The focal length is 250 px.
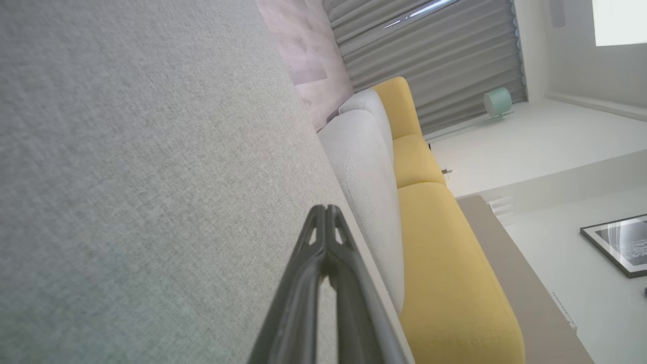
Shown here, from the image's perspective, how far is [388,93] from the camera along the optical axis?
258.5cm

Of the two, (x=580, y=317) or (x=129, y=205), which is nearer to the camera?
(x=129, y=205)

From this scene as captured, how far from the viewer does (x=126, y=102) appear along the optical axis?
11.9 cm

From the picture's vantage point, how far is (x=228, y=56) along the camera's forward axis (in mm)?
209

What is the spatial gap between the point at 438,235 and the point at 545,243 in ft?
3.047

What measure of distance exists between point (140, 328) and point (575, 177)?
2.354 metres

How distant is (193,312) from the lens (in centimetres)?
12.2

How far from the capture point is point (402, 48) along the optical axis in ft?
10.070

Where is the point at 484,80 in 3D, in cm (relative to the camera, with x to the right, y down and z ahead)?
(203.0, -140.8, 301.9)

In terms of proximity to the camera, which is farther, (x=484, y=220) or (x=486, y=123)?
(x=486, y=123)

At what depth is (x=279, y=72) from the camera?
0.314m

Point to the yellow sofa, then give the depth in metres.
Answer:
(445, 262), 0.982 metres

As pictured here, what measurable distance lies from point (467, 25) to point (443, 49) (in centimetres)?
34.4

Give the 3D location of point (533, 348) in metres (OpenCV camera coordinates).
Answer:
(0.767, 0.569, 0.851)

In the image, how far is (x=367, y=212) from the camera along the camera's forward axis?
0.667 m

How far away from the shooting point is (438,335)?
75.9cm

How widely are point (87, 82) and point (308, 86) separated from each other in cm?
163.1

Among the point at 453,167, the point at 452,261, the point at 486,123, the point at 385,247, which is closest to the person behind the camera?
the point at 385,247
